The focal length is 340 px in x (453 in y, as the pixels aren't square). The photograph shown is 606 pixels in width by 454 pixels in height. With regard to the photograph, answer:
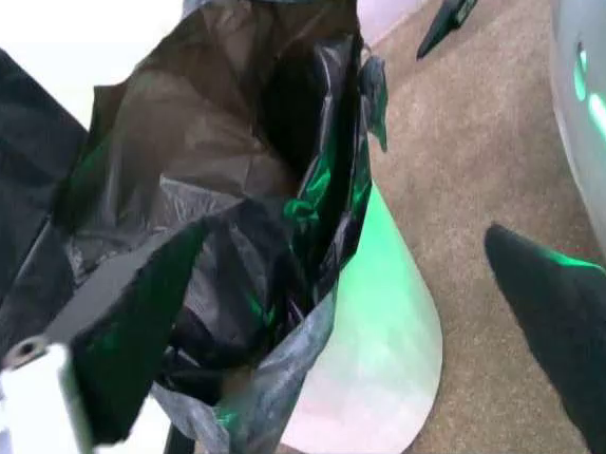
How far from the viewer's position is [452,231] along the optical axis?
0.454 meters

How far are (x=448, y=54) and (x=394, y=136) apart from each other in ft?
0.484

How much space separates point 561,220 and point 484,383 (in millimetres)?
162

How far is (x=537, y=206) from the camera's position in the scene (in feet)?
1.293

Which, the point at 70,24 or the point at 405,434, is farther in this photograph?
the point at 70,24

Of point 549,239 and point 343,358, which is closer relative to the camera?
point 343,358

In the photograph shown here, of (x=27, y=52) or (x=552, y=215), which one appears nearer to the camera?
(x=552, y=215)

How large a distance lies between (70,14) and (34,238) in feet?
1.124

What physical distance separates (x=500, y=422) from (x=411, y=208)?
25.4cm

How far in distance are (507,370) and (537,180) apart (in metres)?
0.183

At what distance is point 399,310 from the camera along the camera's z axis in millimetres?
320

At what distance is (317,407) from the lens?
288mm

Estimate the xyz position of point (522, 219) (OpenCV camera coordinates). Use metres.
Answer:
(0.261, -0.007, 0.400)

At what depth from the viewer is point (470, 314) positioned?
390 mm

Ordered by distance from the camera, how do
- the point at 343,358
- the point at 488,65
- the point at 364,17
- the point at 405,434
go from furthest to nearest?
the point at 364,17, the point at 488,65, the point at 405,434, the point at 343,358

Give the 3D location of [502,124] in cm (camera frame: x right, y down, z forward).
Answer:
(28.0, -10.8, 47.5)

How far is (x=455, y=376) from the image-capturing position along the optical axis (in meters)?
0.369

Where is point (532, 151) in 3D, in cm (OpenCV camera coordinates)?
(29.2, -7.2, 42.8)

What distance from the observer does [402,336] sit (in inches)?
12.66

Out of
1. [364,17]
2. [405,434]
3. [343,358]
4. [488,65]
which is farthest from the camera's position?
[364,17]

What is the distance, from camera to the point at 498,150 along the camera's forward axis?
1.512 feet

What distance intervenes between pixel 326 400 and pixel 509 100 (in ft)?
1.375

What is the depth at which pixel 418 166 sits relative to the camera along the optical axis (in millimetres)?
544
